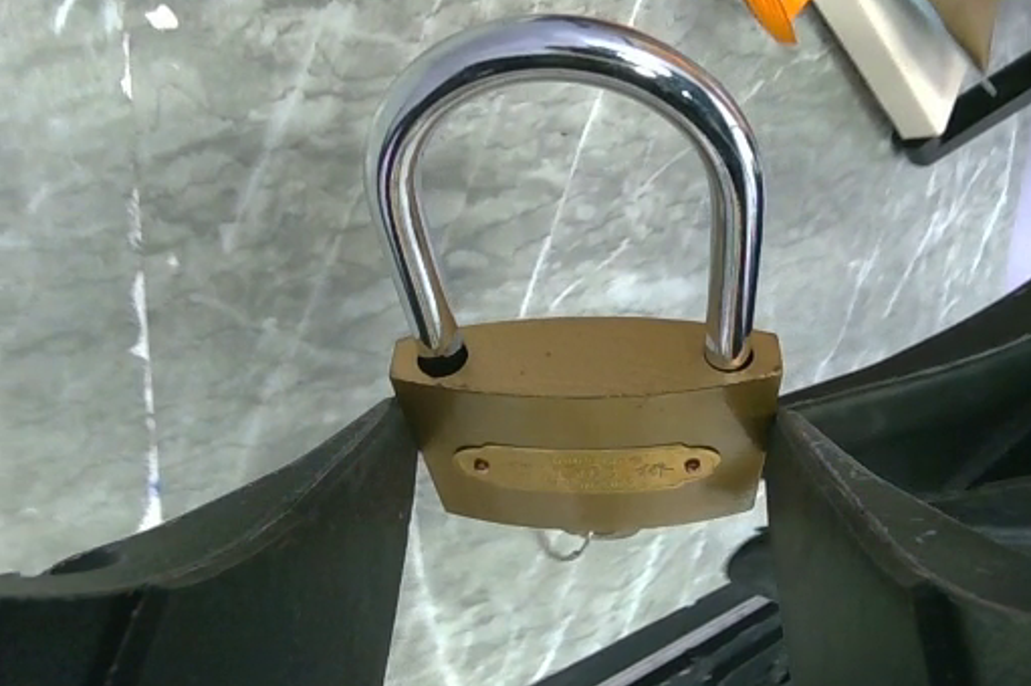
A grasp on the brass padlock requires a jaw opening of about 5.5 centimeters.
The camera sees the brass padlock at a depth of 13.3 centimeters.
